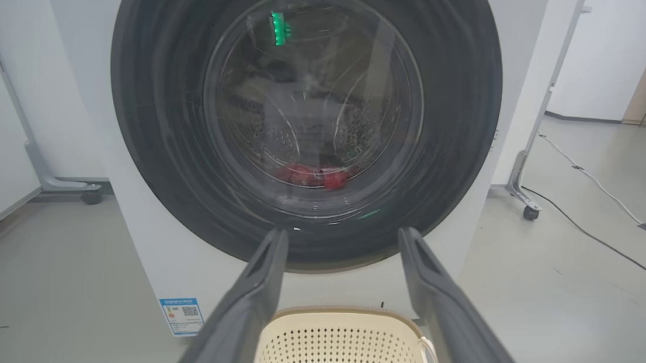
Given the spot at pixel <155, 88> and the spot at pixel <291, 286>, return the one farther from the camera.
the spot at pixel <291, 286>
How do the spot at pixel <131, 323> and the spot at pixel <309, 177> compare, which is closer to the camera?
the spot at pixel <309, 177>
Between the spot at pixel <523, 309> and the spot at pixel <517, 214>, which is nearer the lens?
the spot at pixel <523, 309>
